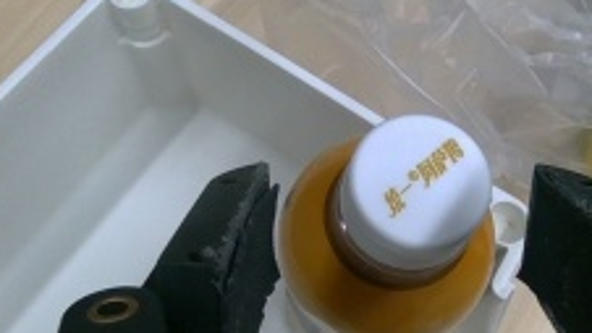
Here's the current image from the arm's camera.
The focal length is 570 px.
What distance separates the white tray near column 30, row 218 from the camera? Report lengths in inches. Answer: Roughly 10.0 in.
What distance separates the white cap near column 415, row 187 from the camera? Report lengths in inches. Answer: Roughly 4.4 in.
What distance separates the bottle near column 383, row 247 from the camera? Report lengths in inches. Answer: Roughly 4.5 in.
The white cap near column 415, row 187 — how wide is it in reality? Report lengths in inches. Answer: It measures about 1.1 in.
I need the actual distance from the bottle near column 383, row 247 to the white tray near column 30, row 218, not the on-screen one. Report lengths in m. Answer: Approximately 0.206 m.
